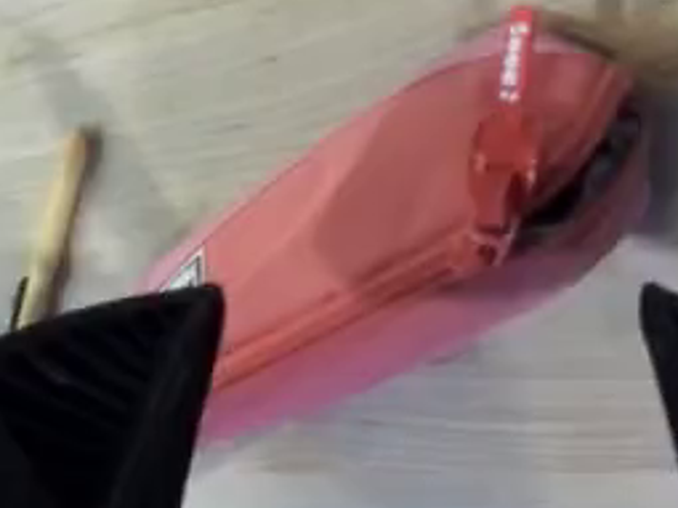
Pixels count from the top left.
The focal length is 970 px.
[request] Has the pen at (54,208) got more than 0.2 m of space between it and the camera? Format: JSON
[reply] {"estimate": true}
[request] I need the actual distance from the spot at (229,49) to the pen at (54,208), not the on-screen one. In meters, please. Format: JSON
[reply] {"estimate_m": 0.112}
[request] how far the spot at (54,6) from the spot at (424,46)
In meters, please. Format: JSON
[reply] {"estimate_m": 0.160}
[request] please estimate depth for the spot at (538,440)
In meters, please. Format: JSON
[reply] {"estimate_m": 0.361}
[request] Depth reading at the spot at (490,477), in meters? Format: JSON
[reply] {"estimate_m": 0.376}
